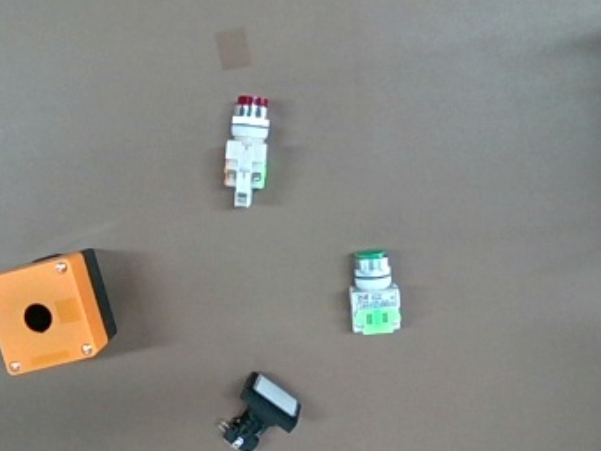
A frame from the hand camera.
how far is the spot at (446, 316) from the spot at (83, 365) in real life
~305 mm
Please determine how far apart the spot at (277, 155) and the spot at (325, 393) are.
~200 mm
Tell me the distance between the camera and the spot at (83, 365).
~562 mm
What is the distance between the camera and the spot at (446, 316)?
~560 mm
